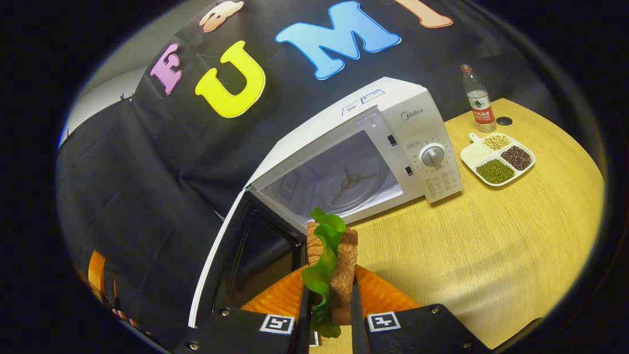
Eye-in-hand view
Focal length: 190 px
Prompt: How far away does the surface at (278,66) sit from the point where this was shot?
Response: 50.7 centimeters.

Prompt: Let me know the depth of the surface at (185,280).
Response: 75.2 centimeters.

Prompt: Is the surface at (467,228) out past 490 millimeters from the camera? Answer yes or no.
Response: No.

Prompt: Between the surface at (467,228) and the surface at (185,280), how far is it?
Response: 133.2 centimeters.

